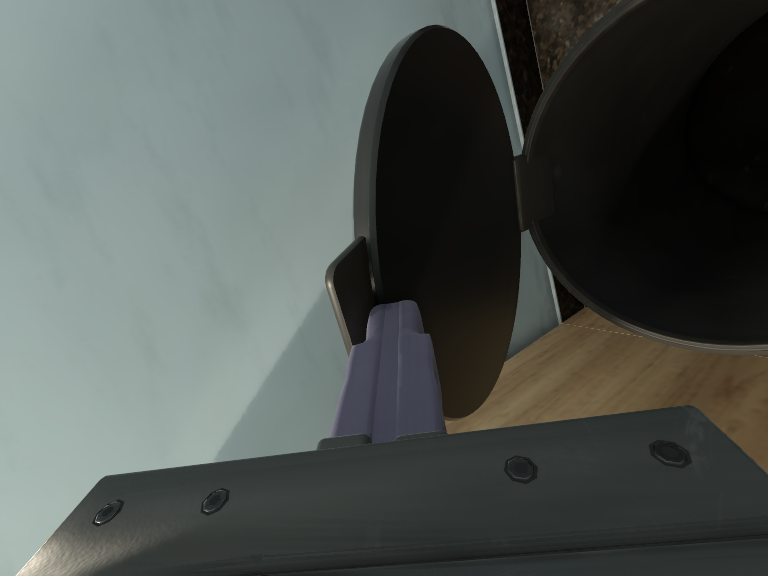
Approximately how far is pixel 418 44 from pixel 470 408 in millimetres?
215

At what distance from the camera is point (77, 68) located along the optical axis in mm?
336

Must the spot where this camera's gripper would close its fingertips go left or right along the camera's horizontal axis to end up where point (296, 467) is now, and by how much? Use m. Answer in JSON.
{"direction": "left", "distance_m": 0.021}

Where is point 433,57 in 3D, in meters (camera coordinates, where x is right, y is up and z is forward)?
(0.026, 0.122, 0.186)

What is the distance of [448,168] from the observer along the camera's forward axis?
0.668 feet

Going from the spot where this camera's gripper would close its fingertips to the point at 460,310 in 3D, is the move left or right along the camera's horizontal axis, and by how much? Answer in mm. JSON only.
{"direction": "right", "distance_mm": 42}

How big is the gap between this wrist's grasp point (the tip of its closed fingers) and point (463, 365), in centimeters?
9.4

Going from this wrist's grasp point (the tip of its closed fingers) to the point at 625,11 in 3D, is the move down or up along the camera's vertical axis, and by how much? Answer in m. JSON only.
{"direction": "up", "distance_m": 0.190}

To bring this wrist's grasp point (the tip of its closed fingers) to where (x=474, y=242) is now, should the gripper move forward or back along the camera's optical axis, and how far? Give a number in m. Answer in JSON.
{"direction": "forward", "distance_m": 0.088}

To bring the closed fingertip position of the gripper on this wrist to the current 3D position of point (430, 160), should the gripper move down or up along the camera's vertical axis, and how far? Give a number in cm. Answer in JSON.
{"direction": "up", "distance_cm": 8.2}

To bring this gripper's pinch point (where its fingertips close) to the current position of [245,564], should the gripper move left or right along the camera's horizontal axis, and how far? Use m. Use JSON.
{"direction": "left", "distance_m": 0.025}

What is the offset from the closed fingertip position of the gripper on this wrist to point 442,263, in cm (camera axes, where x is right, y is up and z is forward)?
(2.7, 2.9, 4.7)

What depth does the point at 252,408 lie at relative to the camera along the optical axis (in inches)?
17.05

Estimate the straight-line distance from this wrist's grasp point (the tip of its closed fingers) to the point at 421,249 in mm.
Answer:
45

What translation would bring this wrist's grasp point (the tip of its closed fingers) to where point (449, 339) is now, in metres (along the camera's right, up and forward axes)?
(0.033, -0.015, 0.056)

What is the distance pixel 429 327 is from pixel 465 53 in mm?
175

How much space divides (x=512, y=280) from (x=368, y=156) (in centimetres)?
22.1

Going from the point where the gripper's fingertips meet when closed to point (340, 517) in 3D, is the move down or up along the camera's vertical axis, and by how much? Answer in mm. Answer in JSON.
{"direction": "down", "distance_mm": 19}

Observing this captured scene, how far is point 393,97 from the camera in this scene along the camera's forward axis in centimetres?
15.5

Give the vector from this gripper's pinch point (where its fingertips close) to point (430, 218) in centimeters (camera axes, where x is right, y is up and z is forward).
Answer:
(1.9, 5.1, 3.4)
